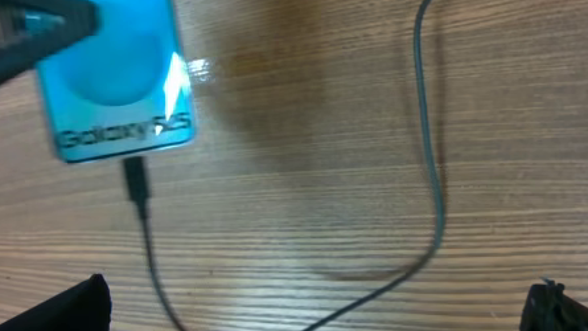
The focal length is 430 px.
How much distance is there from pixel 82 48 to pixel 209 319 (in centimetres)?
25.5

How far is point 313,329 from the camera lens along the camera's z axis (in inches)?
13.65

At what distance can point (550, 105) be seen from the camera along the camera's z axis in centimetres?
24.8

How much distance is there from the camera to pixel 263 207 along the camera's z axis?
33.8 cm

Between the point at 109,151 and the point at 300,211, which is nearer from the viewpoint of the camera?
the point at 109,151

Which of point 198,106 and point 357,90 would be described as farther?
point 198,106

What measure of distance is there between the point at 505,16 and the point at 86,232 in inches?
15.52

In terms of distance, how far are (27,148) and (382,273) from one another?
351mm

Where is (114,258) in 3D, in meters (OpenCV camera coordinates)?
(-0.166, 0.086, 0.410)

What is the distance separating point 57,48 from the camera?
0.206 meters

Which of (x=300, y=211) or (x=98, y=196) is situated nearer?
(x=300, y=211)

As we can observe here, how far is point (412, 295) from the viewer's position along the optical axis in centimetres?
30.9

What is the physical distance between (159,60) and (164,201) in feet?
0.569

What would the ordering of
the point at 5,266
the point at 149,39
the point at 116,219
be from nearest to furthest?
the point at 149,39 → the point at 116,219 → the point at 5,266

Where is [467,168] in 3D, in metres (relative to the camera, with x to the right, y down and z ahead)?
(0.113, 0.002, 0.275)

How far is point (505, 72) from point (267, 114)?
0.164 metres

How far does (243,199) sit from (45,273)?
0.251 meters

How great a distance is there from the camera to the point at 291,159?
32.0cm

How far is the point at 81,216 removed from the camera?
1.358 ft

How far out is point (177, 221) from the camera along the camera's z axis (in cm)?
37.3

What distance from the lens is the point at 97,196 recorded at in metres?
0.401

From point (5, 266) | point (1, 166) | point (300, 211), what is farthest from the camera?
point (5, 266)

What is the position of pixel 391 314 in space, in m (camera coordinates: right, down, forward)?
(0.073, 0.110, 0.319)
